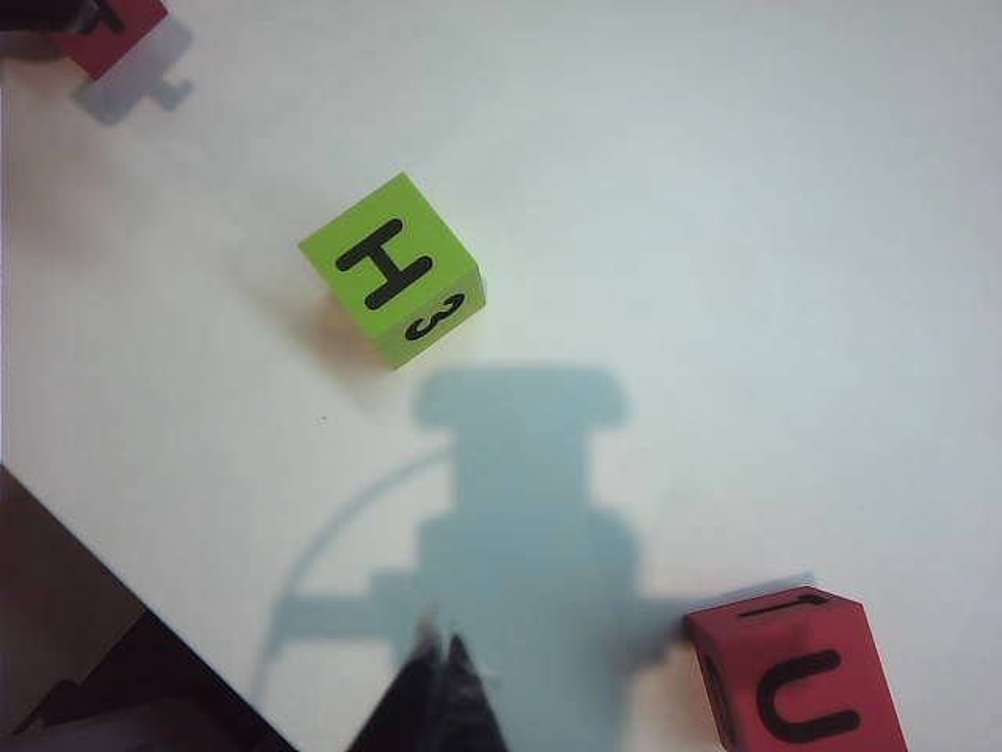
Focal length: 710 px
[request] If the red block at x=794, y=680 were mistakenly moved to exactly where the green block at x=401, y=274 is, would it shift to the left or right?
[reply] left
[request] After a horizontal flip of the image, would the green block at x=401, y=274 sit on the right side of the red block at x=794, y=680?
[reply] yes
